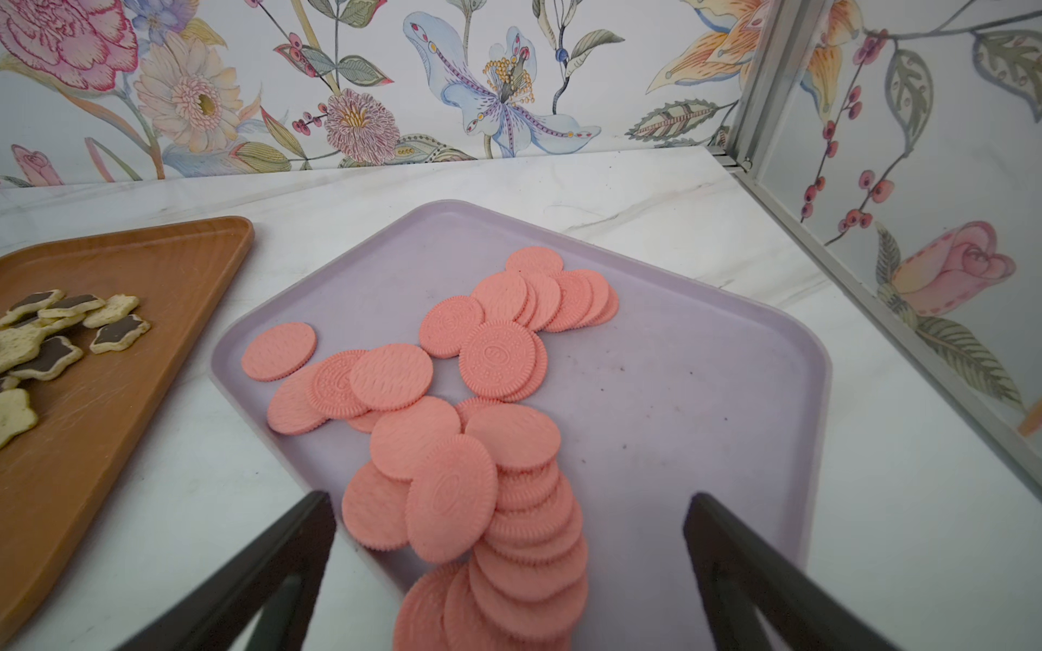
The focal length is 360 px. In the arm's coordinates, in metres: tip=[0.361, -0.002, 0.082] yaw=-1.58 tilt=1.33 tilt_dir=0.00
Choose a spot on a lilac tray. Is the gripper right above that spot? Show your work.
Lilac tray: pixel (685, 394)
Where the gripper would land: (518, 580)
Error right in the image: about 0.089 m
Error up in the image: about 0.082 m
Image right, in the arm's axes = (cos(yaw), sin(yaw)) = (cos(-1.58), sin(-1.58)) = (-0.009, -1.000)
Image up, in the arm's axes = (-sin(yaw), cos(yaw)) = (1.000, -0.009)
Move = error right * image right + error up * image up = 0.089 * (-0.009, -1.000) + 0.082 * (1.000, -0.009) = (0.081, -0.090) m
Target = tip + move = (0.361, -0.002) + (0.081, -0.090) = (0.442, -0.092) m
Length of the move = sqrt(0.081^2 + (-0.090)^2) = 0.121 m
Lined up (within 0.02 m)? 0.121 >= 0.02, so no
